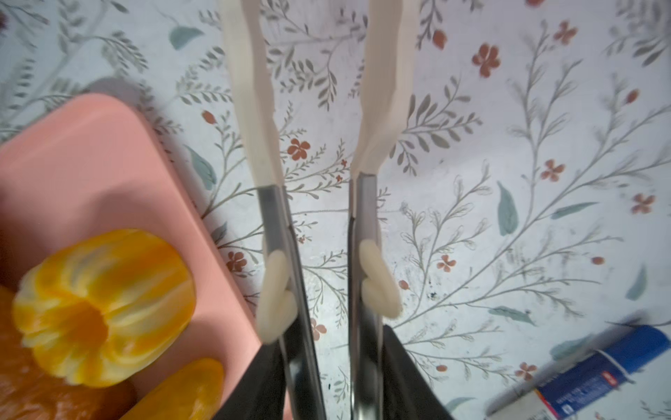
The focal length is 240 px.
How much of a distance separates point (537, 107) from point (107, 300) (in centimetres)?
27.6

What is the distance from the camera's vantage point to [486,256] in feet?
0.538

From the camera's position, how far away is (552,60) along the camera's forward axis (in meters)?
0.142

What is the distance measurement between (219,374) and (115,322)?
0.078 metres

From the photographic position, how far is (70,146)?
0.162 meters

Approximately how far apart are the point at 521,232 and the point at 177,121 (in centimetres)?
24.6

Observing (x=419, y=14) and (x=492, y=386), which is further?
(x=492, y=386)

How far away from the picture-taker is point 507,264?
0.539 ft

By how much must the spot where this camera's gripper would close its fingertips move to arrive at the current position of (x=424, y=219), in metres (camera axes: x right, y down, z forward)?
(0.064, -0.040, 0.068)

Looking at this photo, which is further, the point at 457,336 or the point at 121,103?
the point at 457,336

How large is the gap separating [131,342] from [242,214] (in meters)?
0.091

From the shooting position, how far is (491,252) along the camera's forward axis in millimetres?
164

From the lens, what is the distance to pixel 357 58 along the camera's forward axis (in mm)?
147

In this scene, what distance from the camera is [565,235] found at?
0.159 metres

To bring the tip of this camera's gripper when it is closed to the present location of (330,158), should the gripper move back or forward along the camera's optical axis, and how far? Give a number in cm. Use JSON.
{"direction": "forward", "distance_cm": 6.4}

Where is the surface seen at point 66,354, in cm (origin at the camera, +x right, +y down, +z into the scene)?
(-16.0, 8.4, 14.0)

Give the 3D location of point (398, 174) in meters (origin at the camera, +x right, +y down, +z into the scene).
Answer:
(0.044, -0.019, 0.158)

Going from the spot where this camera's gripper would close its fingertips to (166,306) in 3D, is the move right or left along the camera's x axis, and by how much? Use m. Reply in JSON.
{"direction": "left", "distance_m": 0.104}

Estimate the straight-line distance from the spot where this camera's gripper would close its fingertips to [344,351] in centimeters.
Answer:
10.4

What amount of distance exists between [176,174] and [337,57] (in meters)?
0.132

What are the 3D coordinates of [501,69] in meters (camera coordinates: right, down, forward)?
(0.104, -0.078, 0.144)

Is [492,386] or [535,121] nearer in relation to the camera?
[535,121]

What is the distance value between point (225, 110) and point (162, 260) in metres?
0.104

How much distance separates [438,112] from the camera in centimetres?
15.0

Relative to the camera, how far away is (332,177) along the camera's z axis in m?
0.160
